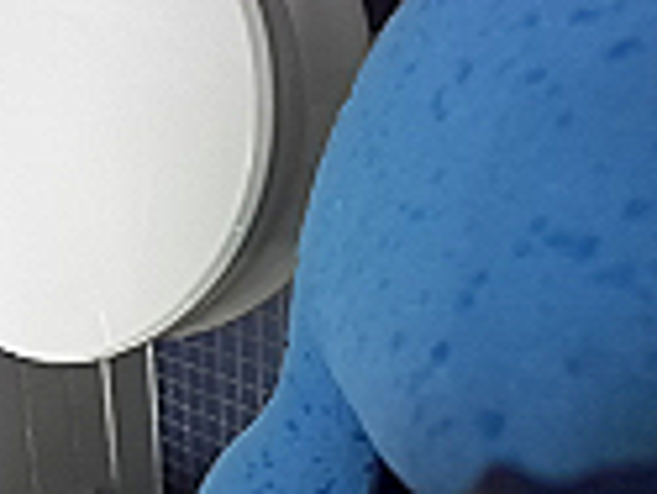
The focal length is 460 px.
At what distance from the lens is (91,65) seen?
268 millimetres

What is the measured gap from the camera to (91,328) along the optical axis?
319mm

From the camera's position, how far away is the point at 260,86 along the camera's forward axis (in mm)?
209

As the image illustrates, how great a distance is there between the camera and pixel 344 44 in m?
0.23

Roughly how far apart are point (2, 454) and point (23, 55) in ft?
2.64

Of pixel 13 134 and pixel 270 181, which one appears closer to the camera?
pixel 270 181

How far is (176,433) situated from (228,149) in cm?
97.9

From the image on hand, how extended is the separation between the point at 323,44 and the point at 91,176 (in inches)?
6.42

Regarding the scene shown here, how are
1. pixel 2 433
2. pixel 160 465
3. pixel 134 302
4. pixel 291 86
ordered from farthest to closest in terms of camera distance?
pixel 160 465, pixel 2 433, pixel 134 302, pixel 291 86

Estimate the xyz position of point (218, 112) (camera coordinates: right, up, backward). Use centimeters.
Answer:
(-5.2, 6.4, -22.4)

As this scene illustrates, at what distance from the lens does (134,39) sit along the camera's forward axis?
0.24 metres

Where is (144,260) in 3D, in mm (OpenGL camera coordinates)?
(-106, -8, -273)

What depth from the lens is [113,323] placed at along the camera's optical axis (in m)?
0.30

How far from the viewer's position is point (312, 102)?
0.23 m

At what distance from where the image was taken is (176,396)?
3.335 feet

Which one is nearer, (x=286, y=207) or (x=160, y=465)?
(x=286, y=207)

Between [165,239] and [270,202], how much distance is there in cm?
6.9

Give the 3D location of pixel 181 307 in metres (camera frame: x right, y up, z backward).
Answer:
(-0.083, -0.034, -0.266)

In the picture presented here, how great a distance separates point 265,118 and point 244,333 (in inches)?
27.96

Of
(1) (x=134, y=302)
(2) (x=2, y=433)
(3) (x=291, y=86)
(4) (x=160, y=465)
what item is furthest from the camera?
(4) (x=160, y=465)

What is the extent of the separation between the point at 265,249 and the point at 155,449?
0.99 meters

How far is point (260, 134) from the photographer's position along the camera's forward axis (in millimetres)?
214

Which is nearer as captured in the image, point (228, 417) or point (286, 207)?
point (286, 207)
